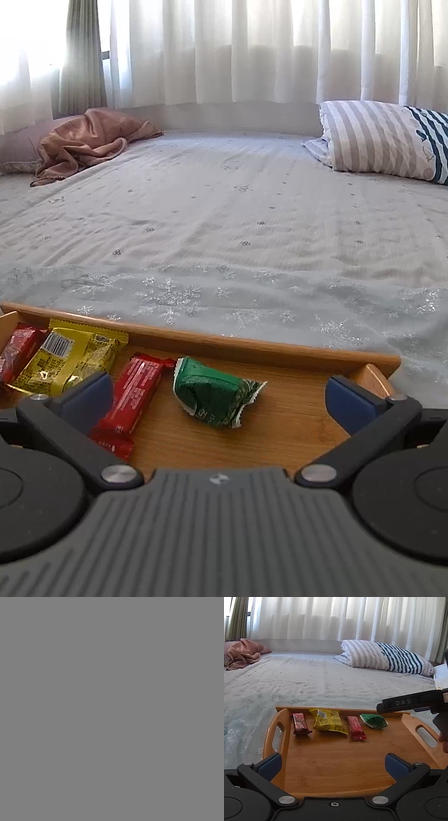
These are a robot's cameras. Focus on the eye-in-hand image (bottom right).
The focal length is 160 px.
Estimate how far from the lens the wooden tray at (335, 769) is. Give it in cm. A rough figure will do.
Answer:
The z-distance from the camera to the wooden tray at (335, 769) is 25cm.
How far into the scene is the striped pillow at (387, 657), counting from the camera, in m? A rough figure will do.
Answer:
From where the picture was taken, the striped pillow at (387, 657) is about 1.16m away.
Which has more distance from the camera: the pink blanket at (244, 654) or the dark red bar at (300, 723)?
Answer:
Comparing the pink blanket at (244, 654) and the dark red bar at (300, 723), the more distant object is the pink blanket.
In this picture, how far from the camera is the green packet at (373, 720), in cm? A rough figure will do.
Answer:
In camera coordinates, the green packet at (373, 720) has a depth of 36cm.
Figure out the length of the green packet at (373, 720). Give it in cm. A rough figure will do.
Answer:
Lengthwise, the green packet at (373, 720) comes in at around 6cm.
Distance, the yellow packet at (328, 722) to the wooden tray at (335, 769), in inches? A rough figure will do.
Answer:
The distance of the yellow packet at (328, 722) from the wooden tray at (335, 769) is about 5in.
